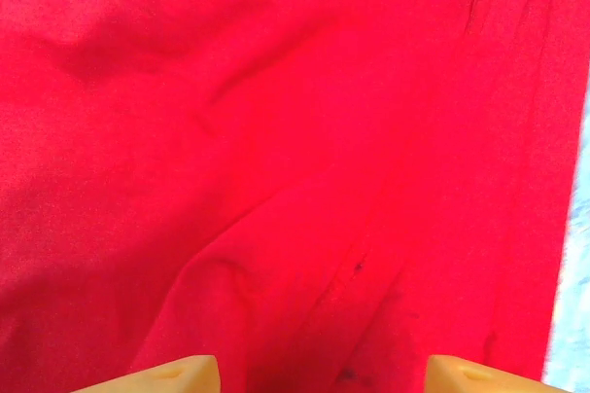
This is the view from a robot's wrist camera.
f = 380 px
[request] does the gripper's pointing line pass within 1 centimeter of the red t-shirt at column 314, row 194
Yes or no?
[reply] No
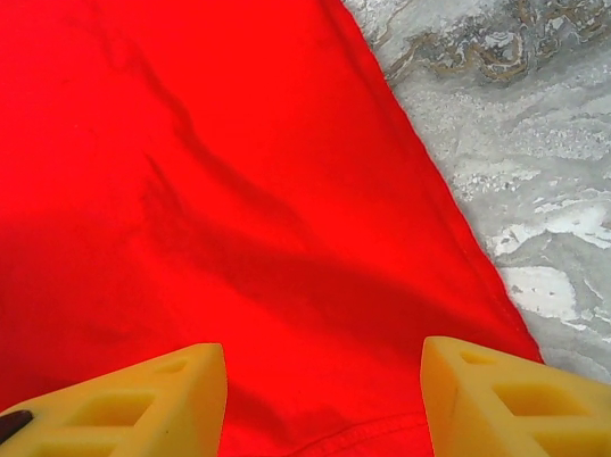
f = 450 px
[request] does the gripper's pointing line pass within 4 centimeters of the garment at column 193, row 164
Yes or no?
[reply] No
